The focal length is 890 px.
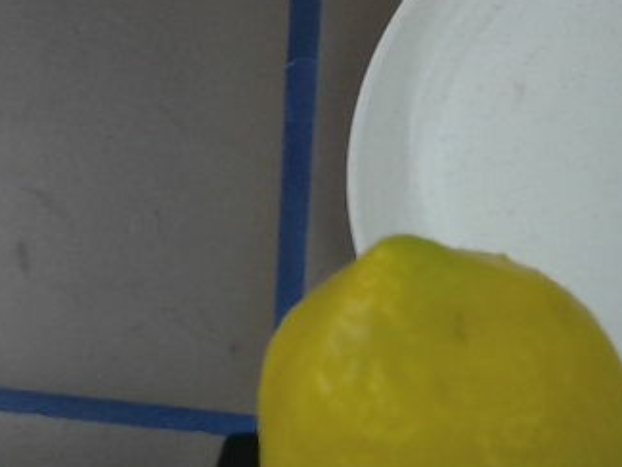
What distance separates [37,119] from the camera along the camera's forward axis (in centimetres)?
30.0

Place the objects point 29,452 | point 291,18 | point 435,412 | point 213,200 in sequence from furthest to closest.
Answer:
point 29,452 > point 213,200 > point 291,18 > point 435,412

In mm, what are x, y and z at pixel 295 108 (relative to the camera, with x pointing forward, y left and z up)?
(287, 5, 41)

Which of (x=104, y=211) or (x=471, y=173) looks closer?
(x=471, y=173)

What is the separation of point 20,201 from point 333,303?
197 millimetres

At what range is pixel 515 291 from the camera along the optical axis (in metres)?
0.142

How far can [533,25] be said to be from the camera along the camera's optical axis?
26.4 centimetres

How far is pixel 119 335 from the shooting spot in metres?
0.325

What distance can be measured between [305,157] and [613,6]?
10.8 cm

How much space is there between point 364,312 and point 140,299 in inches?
7.57

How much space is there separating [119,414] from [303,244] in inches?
3.79

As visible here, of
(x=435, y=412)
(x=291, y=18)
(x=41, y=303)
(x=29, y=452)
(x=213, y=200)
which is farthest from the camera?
(x=29, y=452)

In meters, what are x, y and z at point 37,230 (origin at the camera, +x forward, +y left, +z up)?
(0.314, 0.093, 0.001)

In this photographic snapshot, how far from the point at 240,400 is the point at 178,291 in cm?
4.7

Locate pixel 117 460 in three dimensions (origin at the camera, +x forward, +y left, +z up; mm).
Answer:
(344, 71, -83)

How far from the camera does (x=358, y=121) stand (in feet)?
0.845

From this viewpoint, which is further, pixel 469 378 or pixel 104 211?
pixel 104 211

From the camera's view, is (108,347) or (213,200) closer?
(213,200)

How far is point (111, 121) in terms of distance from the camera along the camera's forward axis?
0.297 metres

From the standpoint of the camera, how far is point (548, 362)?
135 millimetres

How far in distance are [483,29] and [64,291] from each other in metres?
0.170

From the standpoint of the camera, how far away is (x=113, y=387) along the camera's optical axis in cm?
33.3

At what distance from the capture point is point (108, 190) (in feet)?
1.003
